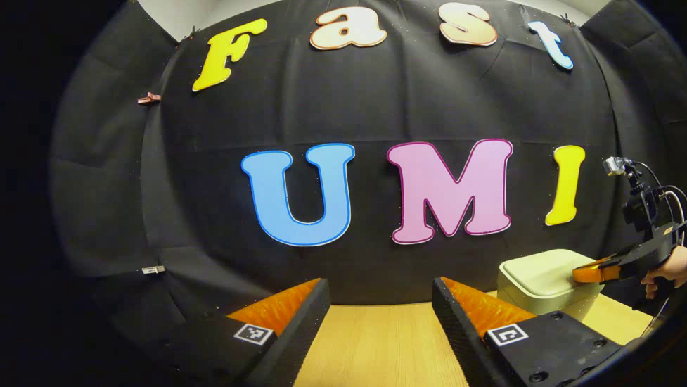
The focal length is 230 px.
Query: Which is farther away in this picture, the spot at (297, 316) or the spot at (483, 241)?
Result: The spot at (483, 241).
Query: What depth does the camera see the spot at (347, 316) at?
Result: Approx. 65.7 cm.
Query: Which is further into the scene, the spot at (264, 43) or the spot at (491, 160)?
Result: The spot at (264, 43).
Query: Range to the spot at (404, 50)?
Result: Approx. 49.9 cm.
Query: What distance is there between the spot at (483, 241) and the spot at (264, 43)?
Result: Approx. 99.2 cm.
